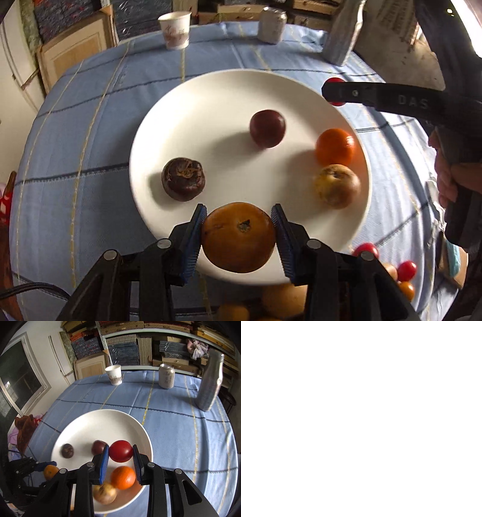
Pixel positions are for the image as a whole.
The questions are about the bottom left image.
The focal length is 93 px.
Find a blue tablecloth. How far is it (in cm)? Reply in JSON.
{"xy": [173, 434], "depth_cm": 20.7}
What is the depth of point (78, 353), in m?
1.09
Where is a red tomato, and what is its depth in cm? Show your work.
Position in the image: (120, 451)
Endpoints: (121, 439), (121, 462)
Apparent span = 462 − 439 = 23 px
True span ≈ 3.0 cm
Depth = focal length × true span / apparent span = 93 × 3.0 / 23 = 12.1 cm
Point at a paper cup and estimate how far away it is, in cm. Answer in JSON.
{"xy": [114, 374], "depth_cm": 35.9}
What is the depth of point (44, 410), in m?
0.95
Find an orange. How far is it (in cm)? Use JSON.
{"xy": [123, 478], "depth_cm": 13.1}
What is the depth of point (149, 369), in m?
1.01
